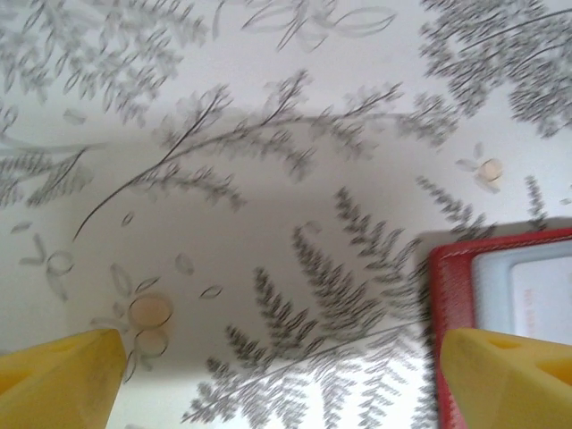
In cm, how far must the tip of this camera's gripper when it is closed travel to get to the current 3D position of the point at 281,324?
2.2

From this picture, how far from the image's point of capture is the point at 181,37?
10.7 centimetres

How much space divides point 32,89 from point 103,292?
0.209 ft

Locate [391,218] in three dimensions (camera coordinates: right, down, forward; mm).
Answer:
(35, 1, 119)

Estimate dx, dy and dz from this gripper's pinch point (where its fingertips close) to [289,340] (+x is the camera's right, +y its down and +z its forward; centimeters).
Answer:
(-0.2, 0.7, 2.2)

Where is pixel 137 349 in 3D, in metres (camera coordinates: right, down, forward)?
(-0.048, 0.042, 0.109)

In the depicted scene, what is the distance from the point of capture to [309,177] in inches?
4.51

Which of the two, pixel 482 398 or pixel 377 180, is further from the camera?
pixel 377 180

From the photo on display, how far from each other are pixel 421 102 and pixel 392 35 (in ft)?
0.080

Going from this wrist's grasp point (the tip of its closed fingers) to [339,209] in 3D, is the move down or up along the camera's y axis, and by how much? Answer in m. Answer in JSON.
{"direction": "up", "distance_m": 0.036}

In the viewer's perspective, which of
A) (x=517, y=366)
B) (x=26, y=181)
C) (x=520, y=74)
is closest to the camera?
(x=517, y=366)

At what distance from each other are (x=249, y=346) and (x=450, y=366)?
0.060 meters

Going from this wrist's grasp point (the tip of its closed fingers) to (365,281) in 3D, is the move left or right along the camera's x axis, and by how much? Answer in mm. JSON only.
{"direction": "right", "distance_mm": 25}

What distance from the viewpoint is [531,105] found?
12.5 centimetres

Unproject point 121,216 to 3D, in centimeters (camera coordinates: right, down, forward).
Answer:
(-5.1, 0.1, 10.6)

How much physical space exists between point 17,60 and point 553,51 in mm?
178

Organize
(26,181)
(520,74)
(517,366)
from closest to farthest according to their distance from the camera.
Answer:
(517,366)
(26,181)
(520,74)

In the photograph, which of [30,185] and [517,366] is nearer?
[517,366]

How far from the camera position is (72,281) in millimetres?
105

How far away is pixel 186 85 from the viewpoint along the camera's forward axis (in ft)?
0.353

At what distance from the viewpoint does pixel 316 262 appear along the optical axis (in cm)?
11.6

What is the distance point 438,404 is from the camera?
0.125 metres

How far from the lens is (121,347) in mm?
89

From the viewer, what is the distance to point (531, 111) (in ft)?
0.412

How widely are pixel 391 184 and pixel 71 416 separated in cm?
10.5

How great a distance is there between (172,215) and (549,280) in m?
0.131
